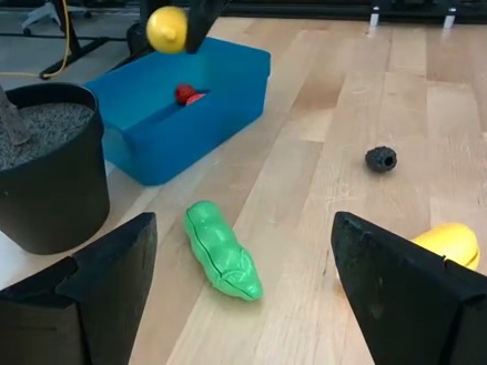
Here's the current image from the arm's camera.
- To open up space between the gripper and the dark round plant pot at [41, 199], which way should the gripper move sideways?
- right
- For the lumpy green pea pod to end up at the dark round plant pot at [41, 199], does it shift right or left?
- left
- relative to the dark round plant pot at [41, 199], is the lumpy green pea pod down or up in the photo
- down
